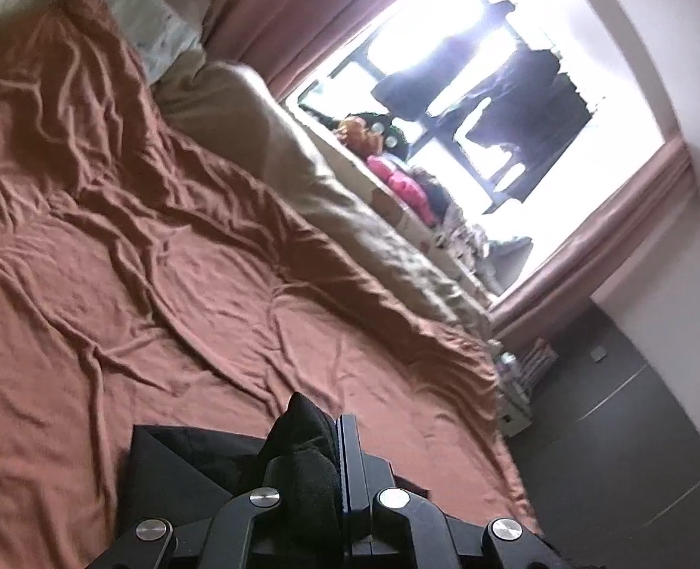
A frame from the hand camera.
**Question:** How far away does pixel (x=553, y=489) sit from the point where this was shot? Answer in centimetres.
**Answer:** I'd say 136.3 centimetres.

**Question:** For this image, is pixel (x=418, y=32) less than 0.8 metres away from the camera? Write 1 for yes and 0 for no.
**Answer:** 0

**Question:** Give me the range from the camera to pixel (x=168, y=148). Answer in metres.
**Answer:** Roughly 0.643 metres.

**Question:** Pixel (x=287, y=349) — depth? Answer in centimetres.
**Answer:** Close to 57.0 centimetres.

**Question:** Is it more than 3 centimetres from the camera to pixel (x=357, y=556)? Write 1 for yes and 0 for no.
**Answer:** 1

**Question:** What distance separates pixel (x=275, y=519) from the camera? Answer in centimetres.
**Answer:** The camera is 7.3 centimetres from pixel (x=275, y=519).

